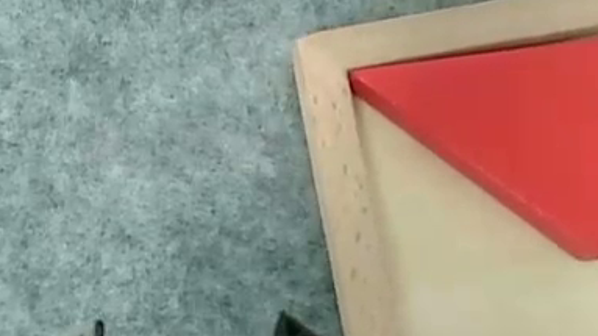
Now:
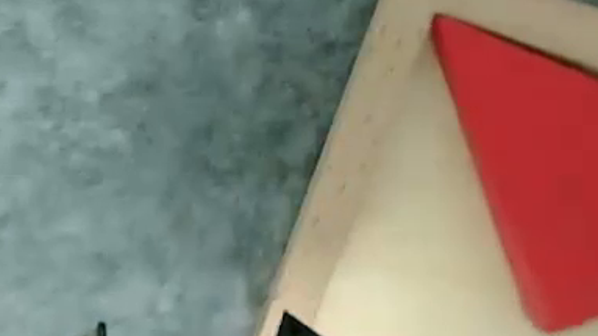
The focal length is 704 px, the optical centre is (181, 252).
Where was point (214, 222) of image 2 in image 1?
[61, 45]
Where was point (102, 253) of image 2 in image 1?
out of view
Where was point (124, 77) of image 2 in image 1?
out of view
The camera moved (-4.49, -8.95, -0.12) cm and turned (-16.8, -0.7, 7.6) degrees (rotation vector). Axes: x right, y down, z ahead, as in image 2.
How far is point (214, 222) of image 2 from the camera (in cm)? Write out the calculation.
In image 1: (61, 45)
Lens distortion: small
Without the rotation = (61, 45) rotated by (16.8, 0.7, -7.6) degrees = (9, -186)
Parallax in y = -186 − 222 = -408 px
Pixels from centre = -186 − 252 = -438 px
Depth = (focal length × move down − pixels from centre × move ahead) ÷ parallax = (704 × (-8.95) − (-438) × (-0.12)) ÷ (-408) = (-6300.8 − 52.56) ÷ (-408) = -6353.36 ÷ (-408) = 15.6 cm
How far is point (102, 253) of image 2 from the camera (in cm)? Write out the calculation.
In image 1: out of view, so can't triangulate
Estimated depth ≈ 15.9 cm
